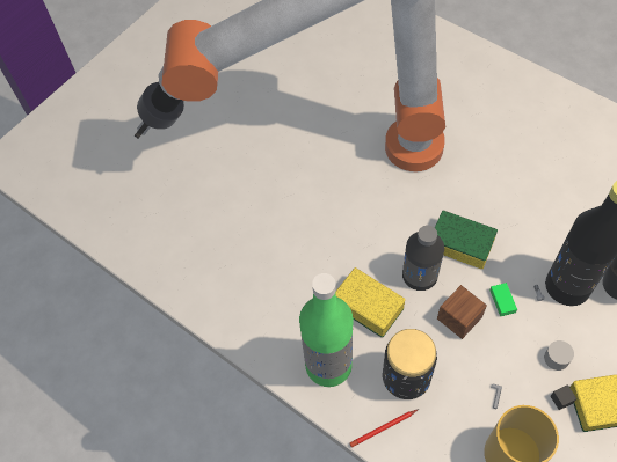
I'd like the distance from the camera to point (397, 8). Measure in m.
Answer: 1.11
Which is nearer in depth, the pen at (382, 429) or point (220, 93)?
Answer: pen at (382, 429)
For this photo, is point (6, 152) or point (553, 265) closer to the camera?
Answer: point (553, 265)
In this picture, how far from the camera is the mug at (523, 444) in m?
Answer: 1.16
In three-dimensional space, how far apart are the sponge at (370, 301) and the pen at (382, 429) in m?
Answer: 0.20
